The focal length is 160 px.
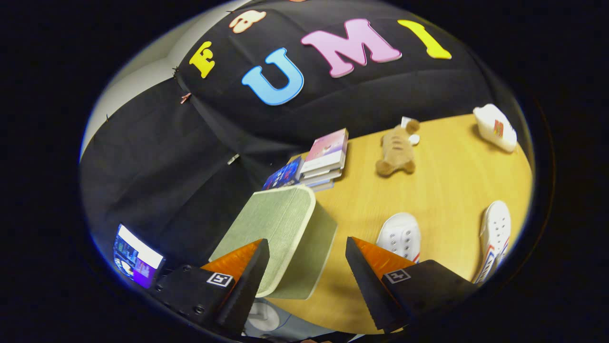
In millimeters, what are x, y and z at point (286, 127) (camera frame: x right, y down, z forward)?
(-129, -325, 842)

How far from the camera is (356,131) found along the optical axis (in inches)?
28.54

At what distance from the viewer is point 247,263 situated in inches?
3.62

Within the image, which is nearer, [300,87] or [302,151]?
[300,87]

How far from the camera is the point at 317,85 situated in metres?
0.595

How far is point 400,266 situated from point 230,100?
1.074 metres

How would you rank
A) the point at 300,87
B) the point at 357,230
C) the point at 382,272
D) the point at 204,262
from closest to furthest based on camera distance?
the point at 382,272 → the point at 357,230 → the point at 300,87 → the point at 204,262

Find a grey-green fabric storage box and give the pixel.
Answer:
(280,233)

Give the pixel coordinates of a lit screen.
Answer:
(135, 259)

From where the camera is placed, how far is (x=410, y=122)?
1.399ft

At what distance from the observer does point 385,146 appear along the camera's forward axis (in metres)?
0.461

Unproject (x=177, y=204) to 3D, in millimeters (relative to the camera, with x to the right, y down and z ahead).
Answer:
(-827, 194, 711)

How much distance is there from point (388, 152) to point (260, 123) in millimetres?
753

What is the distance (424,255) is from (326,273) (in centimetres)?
22.4

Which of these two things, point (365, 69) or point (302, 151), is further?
point (302, 151)

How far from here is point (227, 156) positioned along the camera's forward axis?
1.039m

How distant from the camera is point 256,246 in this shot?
0.122m

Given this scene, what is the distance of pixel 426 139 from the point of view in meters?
0.439

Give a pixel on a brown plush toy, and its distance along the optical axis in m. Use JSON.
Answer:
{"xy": [397, 150], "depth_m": 0.400}

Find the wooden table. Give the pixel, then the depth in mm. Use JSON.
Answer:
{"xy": [442, 190], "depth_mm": 274}

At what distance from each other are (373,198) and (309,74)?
0.644 metres
